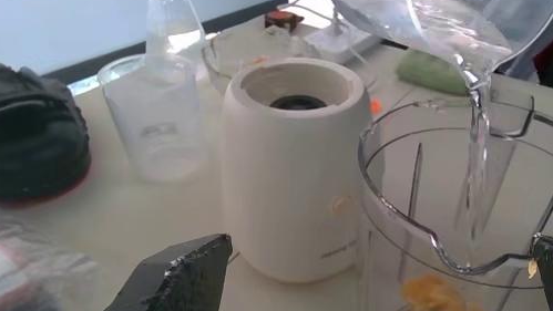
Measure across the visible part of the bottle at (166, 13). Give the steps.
True size: about 6.4 cm
Opposite edges: (148, 14), (194, 12)
Size in the image = sqrt((194 - 148)^2 + (14 - 12)^2) = 46 px
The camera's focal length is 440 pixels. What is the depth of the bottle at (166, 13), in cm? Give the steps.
Distance = focal length * true size / size in the image = 440 * 6.4 / 46 = 61.2 cm
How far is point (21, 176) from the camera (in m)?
0.428
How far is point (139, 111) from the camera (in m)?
0.429
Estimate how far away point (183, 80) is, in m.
0.438
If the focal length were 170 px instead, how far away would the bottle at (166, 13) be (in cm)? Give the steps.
Distance = focal length * true size / size in the image = 170 * 6.4 / 46 = 23.7 cm
